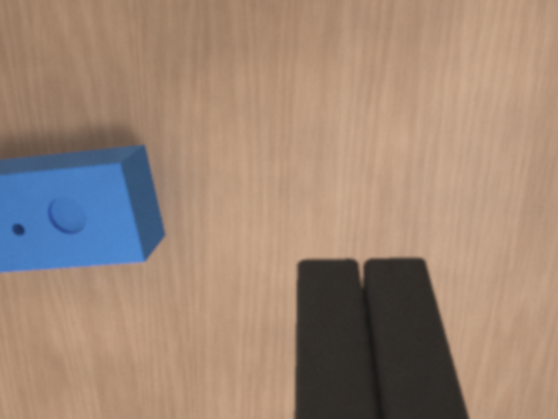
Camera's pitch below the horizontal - 66 degrees
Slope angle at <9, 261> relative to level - 0 degrees
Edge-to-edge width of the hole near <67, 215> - 2 cm
